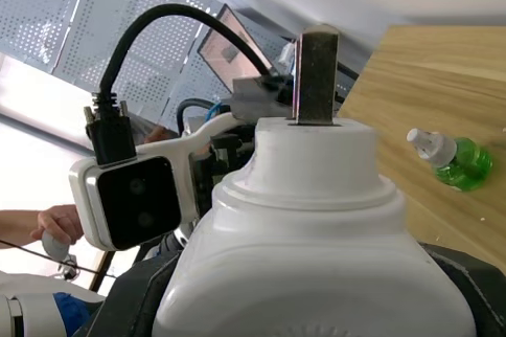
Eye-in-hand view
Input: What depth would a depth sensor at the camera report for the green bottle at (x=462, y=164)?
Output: 14.5 in
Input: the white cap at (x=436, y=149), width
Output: 1.0 in
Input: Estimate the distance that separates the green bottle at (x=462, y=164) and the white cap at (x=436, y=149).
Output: 1.2 in
